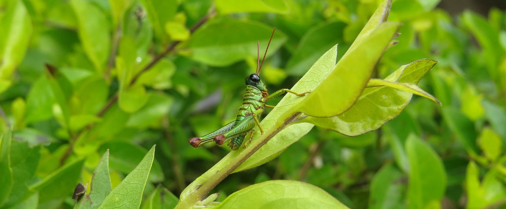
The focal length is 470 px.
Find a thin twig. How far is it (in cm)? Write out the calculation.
Position in the image: (136, 76)
Opposite edges: (60, 160), (213, 9)
Size in the image = √((213 - 60)² + (160 - 9)²) = 215 px
Actual size ≈ 5.3 cm
Distance = focal length × actual size / size in the image = 470 × 5.3 / 215 = 11.6 cm
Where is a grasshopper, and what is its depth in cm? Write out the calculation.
Position in the image: (246, 111)
Opposite edges: (220, 144), (275, 28)
Size in the image = √((275 - 220)² + (144 - 28)²) = 128 px
Actual size ≈ 2.4 cm
Distance = focal length × actual size / size in the image = 470 × 2.4 / 128 = 8.8 cm
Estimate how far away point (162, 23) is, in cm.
11.5
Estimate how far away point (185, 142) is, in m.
0.153
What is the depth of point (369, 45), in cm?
5.5
